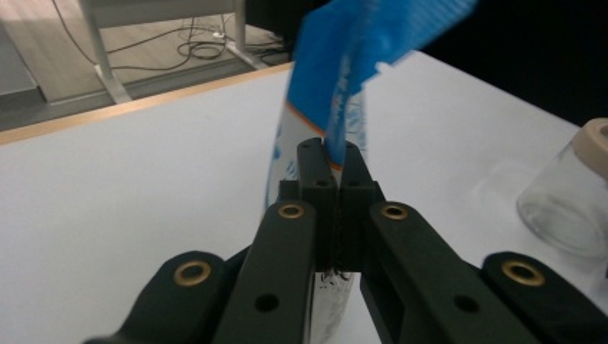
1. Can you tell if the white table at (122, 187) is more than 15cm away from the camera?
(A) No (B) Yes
B
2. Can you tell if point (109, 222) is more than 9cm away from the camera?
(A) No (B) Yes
B
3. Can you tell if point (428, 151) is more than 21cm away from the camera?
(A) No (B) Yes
B
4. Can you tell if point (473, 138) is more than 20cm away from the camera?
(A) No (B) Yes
B
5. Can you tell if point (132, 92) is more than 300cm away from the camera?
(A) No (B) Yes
A
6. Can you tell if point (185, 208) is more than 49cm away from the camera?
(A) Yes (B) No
B
